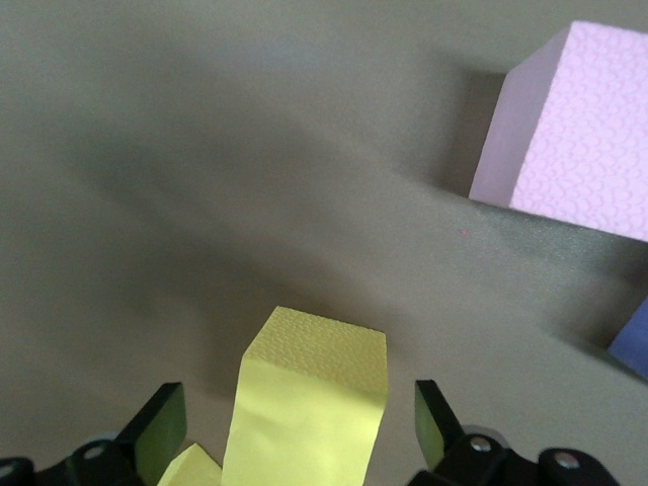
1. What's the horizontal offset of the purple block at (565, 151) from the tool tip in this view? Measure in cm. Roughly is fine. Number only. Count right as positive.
+9
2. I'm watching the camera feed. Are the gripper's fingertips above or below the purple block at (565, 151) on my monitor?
below
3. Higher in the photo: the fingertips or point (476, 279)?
point (476, 279)
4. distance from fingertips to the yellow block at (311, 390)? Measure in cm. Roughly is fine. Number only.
1
